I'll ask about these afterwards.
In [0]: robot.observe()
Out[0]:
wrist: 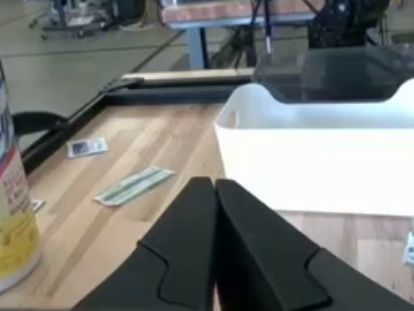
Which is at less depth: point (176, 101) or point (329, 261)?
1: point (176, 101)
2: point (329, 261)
2
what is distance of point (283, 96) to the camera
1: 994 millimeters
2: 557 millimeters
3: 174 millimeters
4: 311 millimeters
2
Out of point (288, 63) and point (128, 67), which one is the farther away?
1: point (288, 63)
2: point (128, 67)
2
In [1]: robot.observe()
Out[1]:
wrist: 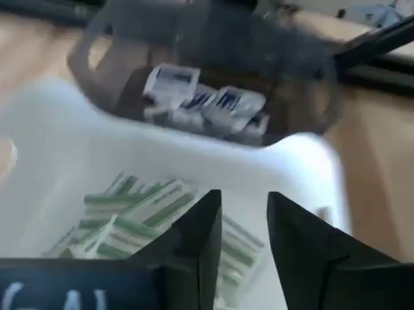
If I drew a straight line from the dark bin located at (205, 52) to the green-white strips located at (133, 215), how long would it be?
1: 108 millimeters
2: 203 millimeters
2
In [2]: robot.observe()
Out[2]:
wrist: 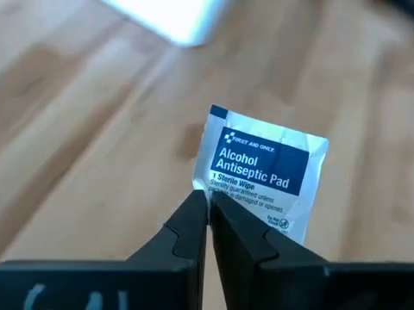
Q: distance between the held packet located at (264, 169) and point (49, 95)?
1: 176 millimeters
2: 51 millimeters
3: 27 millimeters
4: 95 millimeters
1
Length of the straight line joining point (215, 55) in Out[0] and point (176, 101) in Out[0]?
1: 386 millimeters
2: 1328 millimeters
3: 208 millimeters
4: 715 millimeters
2
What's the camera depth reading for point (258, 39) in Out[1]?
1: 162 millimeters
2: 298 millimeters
2
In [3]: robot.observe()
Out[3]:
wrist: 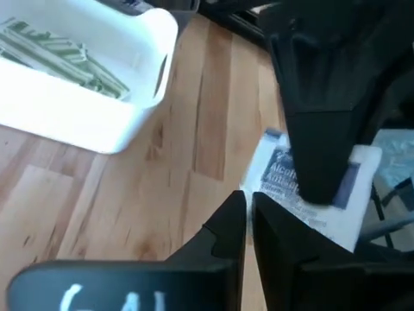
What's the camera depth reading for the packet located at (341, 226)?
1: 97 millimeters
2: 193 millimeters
1
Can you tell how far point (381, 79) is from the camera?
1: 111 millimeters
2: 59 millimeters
1
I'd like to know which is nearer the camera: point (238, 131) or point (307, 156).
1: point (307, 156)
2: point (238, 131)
1
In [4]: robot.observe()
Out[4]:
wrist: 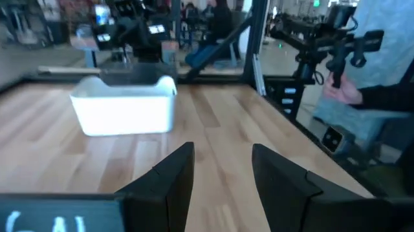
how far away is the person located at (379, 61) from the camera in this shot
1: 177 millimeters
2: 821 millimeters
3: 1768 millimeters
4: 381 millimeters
3
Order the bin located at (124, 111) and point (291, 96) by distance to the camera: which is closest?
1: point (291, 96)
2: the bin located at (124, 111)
2
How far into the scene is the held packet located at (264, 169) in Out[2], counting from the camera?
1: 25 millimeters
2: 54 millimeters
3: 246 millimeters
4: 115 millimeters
4
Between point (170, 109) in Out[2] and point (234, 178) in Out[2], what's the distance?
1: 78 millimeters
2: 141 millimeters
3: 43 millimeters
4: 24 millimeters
2
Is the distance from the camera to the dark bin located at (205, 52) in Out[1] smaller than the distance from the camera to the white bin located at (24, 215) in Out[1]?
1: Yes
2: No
2
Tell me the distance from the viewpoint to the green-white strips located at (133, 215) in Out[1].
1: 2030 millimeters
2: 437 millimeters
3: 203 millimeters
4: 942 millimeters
3
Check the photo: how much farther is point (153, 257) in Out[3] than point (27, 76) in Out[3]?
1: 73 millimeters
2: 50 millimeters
2
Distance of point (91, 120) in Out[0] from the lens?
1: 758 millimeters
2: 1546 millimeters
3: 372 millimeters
1
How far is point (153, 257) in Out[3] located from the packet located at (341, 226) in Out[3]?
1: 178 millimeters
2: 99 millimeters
1
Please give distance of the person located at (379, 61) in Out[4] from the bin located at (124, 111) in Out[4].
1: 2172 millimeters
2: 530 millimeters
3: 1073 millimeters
1
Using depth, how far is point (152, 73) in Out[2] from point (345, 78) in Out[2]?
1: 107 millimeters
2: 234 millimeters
2
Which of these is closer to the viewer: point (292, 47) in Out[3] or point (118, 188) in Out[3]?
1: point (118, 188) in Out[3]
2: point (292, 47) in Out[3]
2
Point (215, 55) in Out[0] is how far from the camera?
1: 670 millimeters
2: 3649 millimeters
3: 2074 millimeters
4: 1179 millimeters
3
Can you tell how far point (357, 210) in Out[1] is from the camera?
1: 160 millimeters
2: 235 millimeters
2
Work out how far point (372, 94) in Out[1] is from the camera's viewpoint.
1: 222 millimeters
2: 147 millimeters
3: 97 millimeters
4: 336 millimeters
4
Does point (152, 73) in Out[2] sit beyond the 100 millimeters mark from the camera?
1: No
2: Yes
2
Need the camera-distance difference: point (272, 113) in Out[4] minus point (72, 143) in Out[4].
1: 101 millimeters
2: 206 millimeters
2
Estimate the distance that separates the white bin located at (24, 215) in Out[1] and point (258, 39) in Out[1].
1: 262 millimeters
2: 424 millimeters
1
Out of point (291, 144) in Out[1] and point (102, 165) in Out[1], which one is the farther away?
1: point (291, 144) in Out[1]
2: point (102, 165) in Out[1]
2
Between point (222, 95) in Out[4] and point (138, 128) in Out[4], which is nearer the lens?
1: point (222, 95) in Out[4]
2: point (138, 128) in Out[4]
2
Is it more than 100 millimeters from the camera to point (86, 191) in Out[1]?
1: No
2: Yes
2
